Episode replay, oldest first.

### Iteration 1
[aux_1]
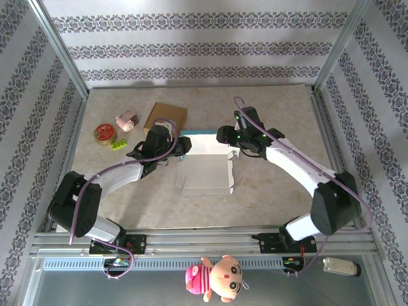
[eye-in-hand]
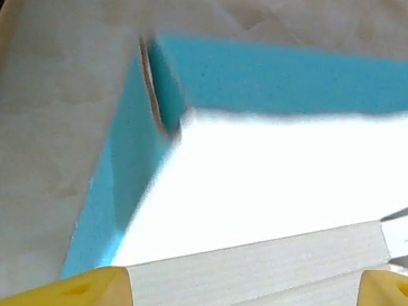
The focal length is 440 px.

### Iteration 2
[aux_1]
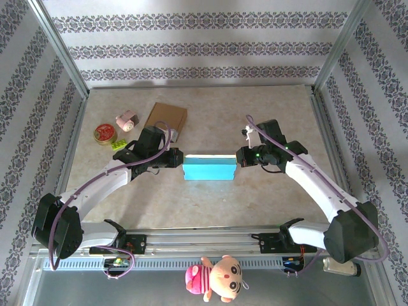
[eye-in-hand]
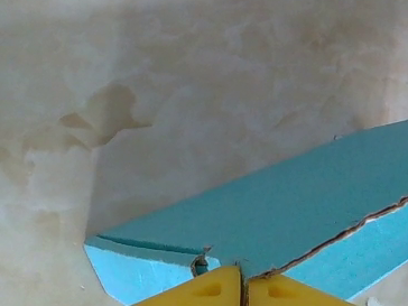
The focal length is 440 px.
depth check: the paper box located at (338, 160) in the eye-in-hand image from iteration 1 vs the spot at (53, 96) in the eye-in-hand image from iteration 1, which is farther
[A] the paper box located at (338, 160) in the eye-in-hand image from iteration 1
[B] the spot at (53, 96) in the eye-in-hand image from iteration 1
[B] the spot at (53, 96) in the eye-in-hand image from iteration 1

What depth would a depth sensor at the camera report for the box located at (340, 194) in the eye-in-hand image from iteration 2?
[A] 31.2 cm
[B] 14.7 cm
[B] 14.7 cm

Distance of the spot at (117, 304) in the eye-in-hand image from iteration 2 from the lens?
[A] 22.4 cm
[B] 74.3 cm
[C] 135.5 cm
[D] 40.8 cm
[A] 22.4 cm

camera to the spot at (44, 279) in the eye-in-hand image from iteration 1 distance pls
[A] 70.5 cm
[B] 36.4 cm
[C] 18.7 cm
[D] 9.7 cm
[C] 18.7 cm

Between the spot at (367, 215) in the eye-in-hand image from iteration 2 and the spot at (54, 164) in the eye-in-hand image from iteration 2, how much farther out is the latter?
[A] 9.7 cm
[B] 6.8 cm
[A] 9.7 cm

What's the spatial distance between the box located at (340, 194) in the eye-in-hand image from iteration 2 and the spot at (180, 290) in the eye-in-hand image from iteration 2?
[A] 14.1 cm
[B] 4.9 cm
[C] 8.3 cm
[C] 8.3 cm

